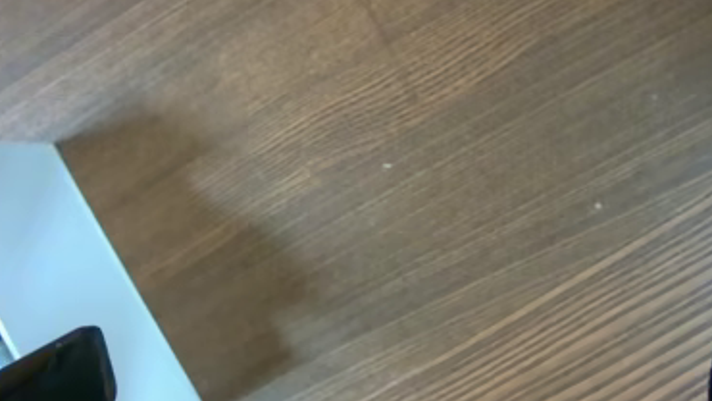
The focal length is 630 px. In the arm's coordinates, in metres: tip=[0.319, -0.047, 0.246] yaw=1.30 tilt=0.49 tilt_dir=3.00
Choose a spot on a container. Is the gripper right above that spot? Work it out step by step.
Container: pixel (2, 276)
Going straight down, the gripper lands at: (461, 220)
Offset right in the picture ≈ -0.209 m
Offset up in the picture ≈ -0.022 m
Picture right, in the arm's axes = (cos(yaw), sin(yaw)) = (cos(1.30), sin(1.30)) = (0.267, 0.964)
Picture up, in the arm's axes = (-sin(yaw), cos(yaw)) = (-0.964, 0.267)
Move = offset right * picture right + offset up * picture up = -0.209 * (0.267, 0.964) + (-0.022) * (-0.964, 0.267) = (-0.035, -0.207) m
New position = tip + move = (0.319, -0.047) + (-0.035, -0.207) = (0.284, -0.254) m
Distance to move = sqrt((-0.035)^2 + (-0.207)^2) = 0.210 m
Lined up (within 0.02 m)? 0.210 >= 0.02, so no
